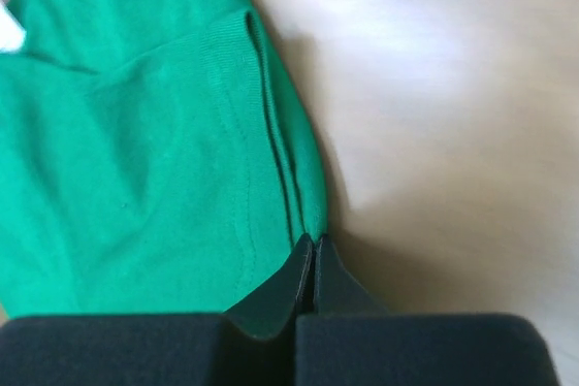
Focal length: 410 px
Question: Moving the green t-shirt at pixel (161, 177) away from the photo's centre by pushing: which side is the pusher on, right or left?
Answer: right

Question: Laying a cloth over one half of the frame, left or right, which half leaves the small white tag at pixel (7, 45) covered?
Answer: left

